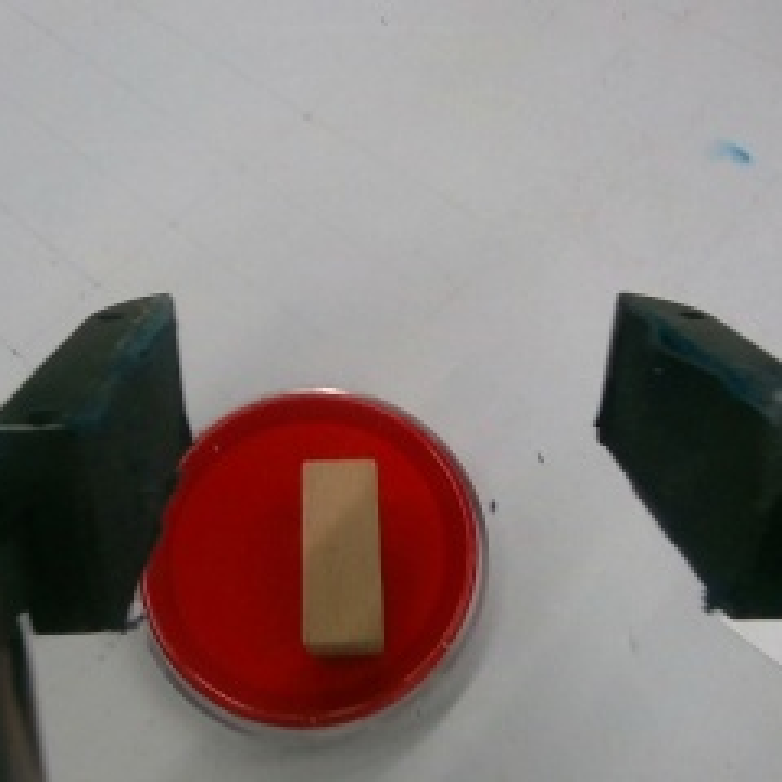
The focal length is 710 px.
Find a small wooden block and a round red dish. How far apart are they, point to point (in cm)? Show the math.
Small wooden block: pixel (343, 552), depth ≈ 13.4 cm
Round red dish: pixel (239, 571), depth ≈ 15.7 cm
Offset in the image plane ≈ 2.6 cm
Depth offset = 15.7 - 13.4 = 2.3 cm
Total distance = sqrt(offset in the image plane^2 + depth offset^2) = sqrt(2.6^2 + 2.3^2) = 3.5 cm
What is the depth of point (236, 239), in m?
0.214
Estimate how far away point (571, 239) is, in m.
0.210
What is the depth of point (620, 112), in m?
0.232
